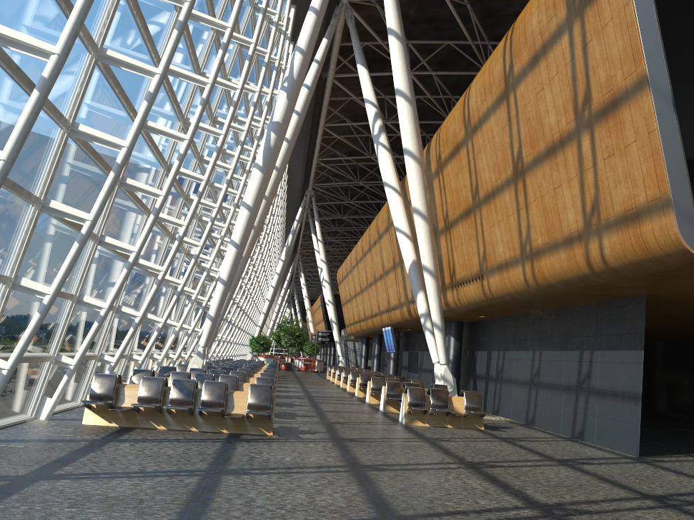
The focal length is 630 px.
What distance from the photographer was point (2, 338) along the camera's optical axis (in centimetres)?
877

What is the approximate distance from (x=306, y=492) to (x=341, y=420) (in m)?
7.84

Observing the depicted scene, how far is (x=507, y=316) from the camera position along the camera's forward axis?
19.0 meters

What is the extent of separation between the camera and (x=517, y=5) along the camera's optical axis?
29.7 metres

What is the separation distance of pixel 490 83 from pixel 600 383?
670 centimetres

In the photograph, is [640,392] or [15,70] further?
[640,392]

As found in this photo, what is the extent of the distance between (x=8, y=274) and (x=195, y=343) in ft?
53.2

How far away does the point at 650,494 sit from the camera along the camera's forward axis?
25.6 feet

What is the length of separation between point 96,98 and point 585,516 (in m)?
8.58

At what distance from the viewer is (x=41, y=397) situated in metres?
10.8

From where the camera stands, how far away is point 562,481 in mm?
8314

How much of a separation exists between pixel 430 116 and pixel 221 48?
3240 centimetres

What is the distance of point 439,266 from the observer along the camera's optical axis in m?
19.5

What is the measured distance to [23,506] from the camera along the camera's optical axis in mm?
5161

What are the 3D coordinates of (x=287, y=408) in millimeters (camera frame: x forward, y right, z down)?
(16355, -1570, 3919)

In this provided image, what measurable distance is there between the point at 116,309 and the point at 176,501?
8.77 m

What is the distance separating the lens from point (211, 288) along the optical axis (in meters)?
21.9

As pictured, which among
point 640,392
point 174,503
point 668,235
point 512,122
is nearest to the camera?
point 174,503

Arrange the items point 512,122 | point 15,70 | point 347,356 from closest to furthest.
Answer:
point 15,70 < point 512,122 < point 347,356

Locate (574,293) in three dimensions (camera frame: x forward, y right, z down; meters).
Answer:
(12.58, 4.53, 0.68)

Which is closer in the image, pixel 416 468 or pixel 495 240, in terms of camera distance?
pixel 416 468

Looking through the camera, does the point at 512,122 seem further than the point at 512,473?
Yes

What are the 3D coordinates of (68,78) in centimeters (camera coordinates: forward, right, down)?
(848, -364, -235)
